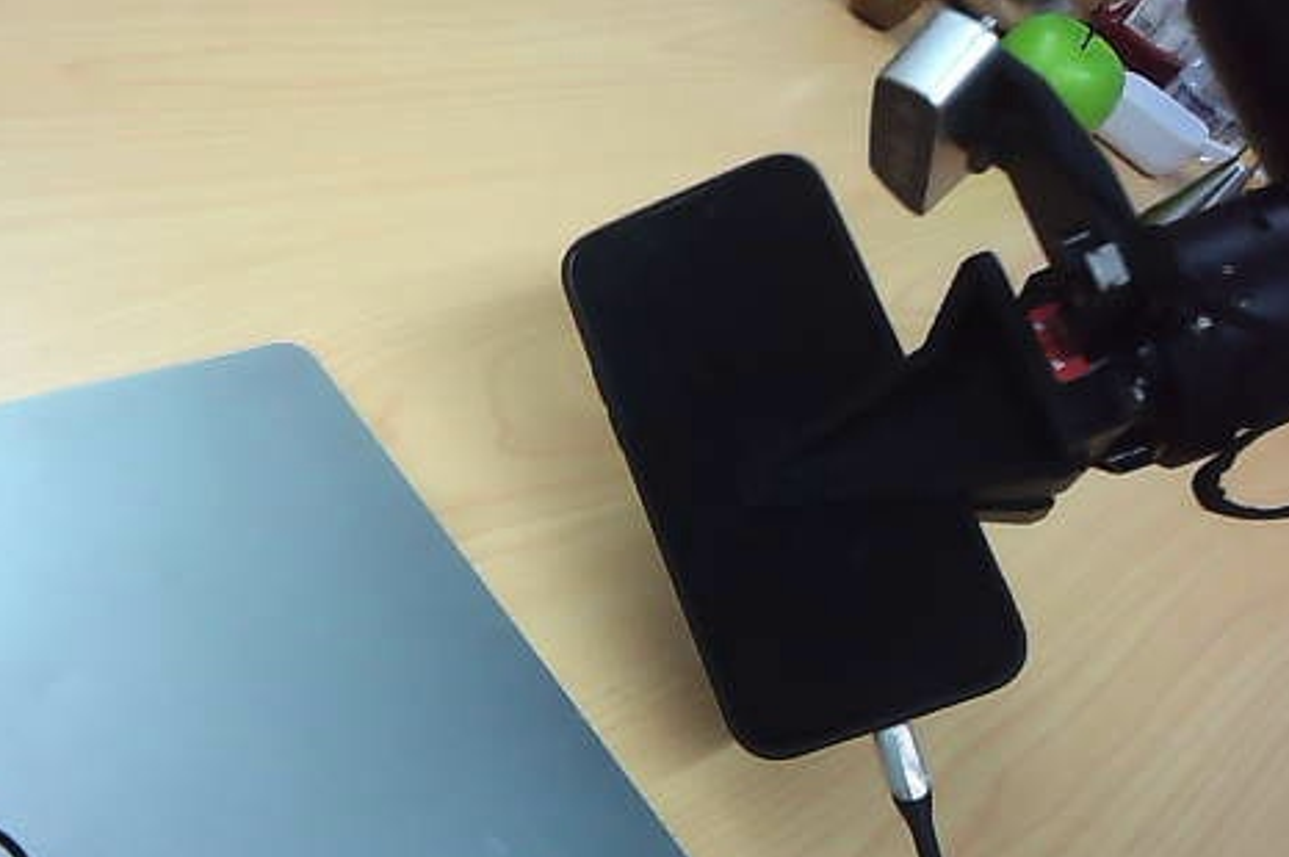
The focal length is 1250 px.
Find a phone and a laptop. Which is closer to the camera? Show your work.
Phone: pixel (731, 319), depth ≈ 35.8 cm
Laptop: pixel (17, 717), depth ≈ 27.2 cm
Compare the depths: 27.2 < 35.8
Closer to the camera: laptop
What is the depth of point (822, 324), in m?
0.348
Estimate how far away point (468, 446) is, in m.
0.415
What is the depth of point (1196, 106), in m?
0.887
